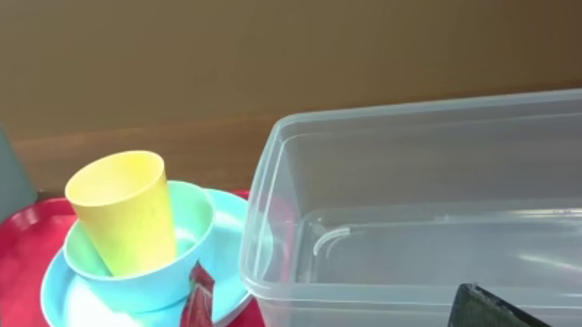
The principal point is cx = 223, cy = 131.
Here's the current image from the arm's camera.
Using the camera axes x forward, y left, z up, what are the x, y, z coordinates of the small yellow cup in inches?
(12.6, 2.5, -1.9)
